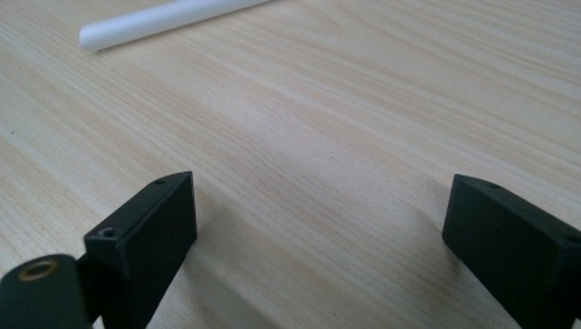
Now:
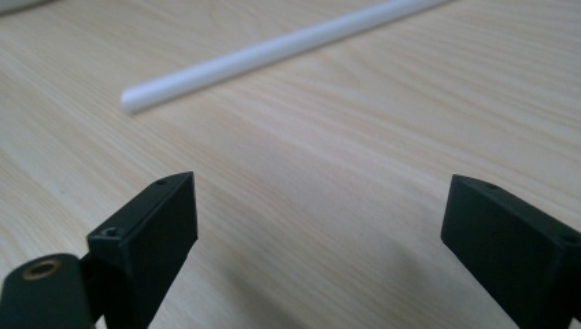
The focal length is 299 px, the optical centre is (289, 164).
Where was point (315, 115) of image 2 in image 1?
[293, 61]
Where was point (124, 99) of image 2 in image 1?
[81, 37]
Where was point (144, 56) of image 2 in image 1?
out of view
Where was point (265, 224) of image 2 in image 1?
[236, 166]
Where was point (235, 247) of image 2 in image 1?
[203, 189]
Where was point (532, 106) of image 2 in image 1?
[515, 58]
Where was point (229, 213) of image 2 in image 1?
[198, 155]
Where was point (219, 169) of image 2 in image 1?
[189, 112]
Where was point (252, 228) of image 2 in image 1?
[222, 170]
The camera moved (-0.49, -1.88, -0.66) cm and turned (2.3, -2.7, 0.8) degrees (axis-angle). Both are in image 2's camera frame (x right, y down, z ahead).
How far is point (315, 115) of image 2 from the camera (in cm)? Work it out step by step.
In image 1: (293, 61)
Lens distortion: small
Corrected for the turn = (293, 61) rotated by (-2.3, 2.7, -0.8) degrees = (306, 74)
Shift in y = 74 − 115 = -41 px
Pixels from centre = 74 − 164 = -90 px
Depth = (focal length × move down − pixels from centre × move ahead) ÷ shift = (299 × (-1.88) − (-90) × (-0.66)) ÷ (-41) = (-562.12 − 59.4) ÷ (-41) = -621.52 ÷ (-41) = 15.2 cm
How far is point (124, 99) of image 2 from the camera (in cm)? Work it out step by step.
In image 1: (81, 37)
Lens distortion: small
Corrected for the turn = (81, 37) rotated by (-2.3, 2.7, -0.8) degrees = (103, 57)
Shift in y = 57 − 99 = -42 px
Pixels from centre = 57 − 164 = -107 px
Depth = (focal length × move down − pixels from centre × move ahead) ÷ shift = (299 × (-1.88) − (-107) × (-0.66)) ÷ (-42) = (-562.12 − 70.62) ÷ (-42) = -632.74 ÷ (-42) = 15.1 cm
